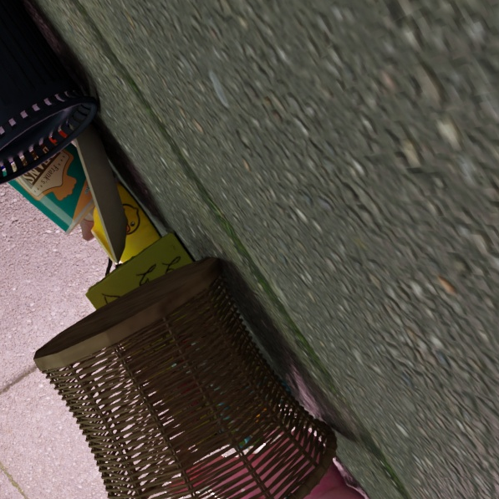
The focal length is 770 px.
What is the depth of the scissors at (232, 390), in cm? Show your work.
Opposite edges: (247, 343), (247, 449)
True span across the view ~ 11.2 cm
Apparent span = 449 - 343 = 106 px
Depth = focal length * true span / apparent span = 770 * 11.2 / 106 = 81.4 cm
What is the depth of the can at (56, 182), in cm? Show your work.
Opposite edges: (10, 185), (74, 144)
True span across the view ~ 10.0 cm
Apparent span = sqrt((74 - 10)**2 + (185 - 144)**2) = 76 px
Depth = focal length * true span / apparent span = 770 * 10.0 / 76 = 101.3 cm
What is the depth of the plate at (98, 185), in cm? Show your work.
Opposite edges: (84, 131), (123, 251)
True span across the view ~ 14.2 cm
Apparent span = sqrt((123 - 84)**2 + (251 - 131)**2) = 126 px
Depth = focal length * true span / apparent span = 770 * 14.2 / 126 = 86.8 cm
